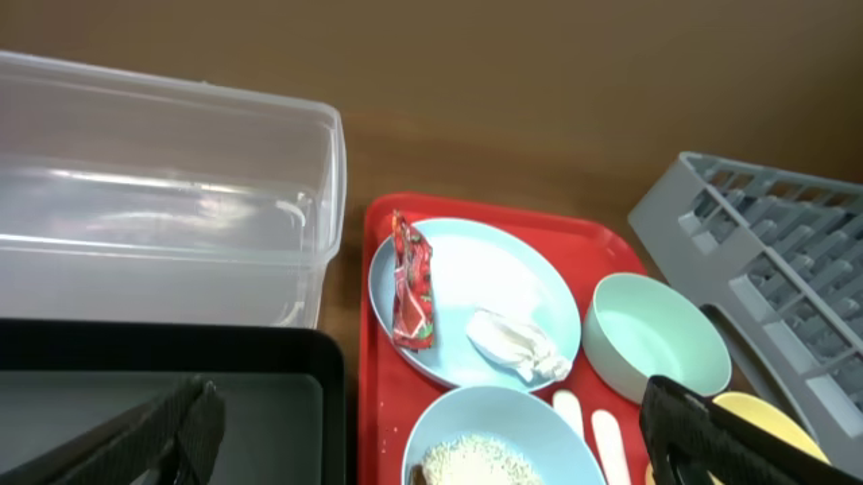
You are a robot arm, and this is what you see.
To be level with the black tray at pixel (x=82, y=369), the gripper must still advance 13.2 centimeters.
The lateral move that lines the hand up with the plate at pixel (x=492, y=275) is 5.7 centimeters right.
The left/right gap between the gripper fingers and the black tray measures 21.2 centimeters left.
